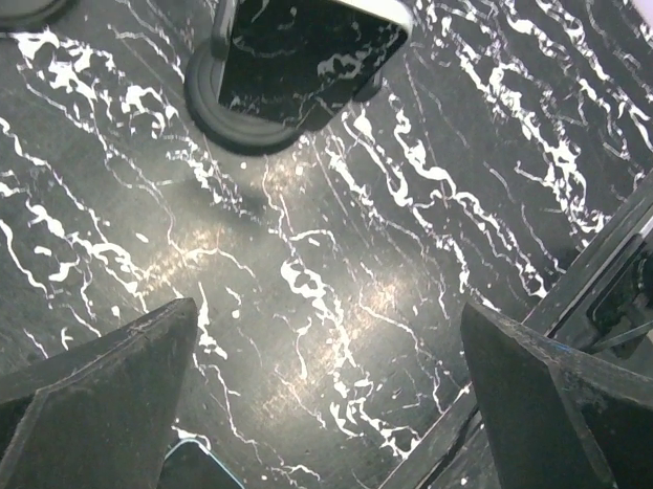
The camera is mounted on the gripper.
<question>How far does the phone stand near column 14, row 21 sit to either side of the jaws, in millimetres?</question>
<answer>240 millimetres left</answer>
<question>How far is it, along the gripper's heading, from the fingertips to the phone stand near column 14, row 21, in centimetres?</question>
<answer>26.9 centimetres</answer>
